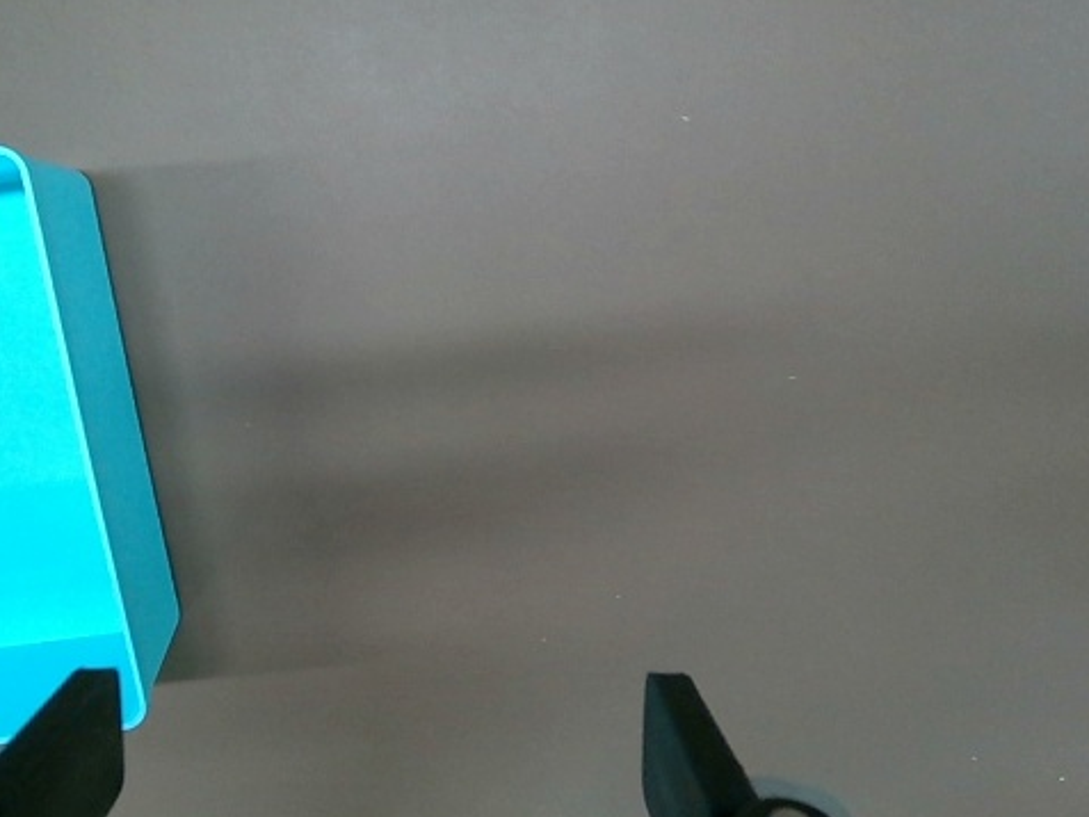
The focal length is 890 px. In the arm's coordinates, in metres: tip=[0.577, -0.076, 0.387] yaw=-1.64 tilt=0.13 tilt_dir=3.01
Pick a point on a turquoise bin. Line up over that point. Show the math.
Turquoise bin: pixel (128, 478)
Where the gripper would land: (431, 316)
Offset right in the picture ≈ -0.181 m
Offset up in the picture ≈ -0.085 m
Picture right, in the arm's axes = (cos(yaw), sin(yaw)) = (cos(-1.64), sin(-1.64)) = (-0.069, -0.998)
Picture up, in the arm's axes = (-sin(yaw), cos(yaw)) = (0.998, -0.069)
Move = offset right × picture right + offset up × picture up = -0.181 × (-0.069, -0.998) + (-0.085) × (0.998, -0.069) = (-0.072, 0.187) m
Goal = tip + move = (0.577, -0.076) + (-0.072, 0.187) = (0.505, 0.111) m
Distance to move = √((-0.072)² + 0.187²) = 0.200 m
Lined up before moving (within 0.02 m)? 0.200 ≥ 0.02, so no
